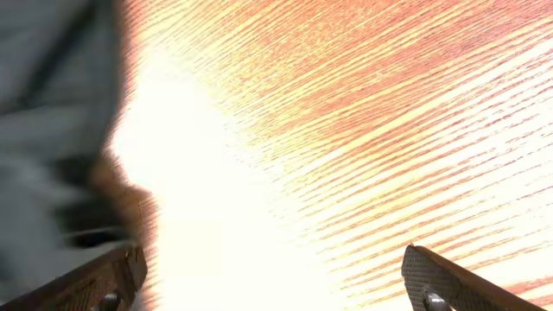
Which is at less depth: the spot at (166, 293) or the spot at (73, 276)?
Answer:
The spot at (73, 276)
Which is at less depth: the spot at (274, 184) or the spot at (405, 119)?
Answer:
The spot at (405, 119)
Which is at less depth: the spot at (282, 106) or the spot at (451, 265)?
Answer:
The spot at (451, 265)
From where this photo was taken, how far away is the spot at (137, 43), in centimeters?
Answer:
18.3 cm
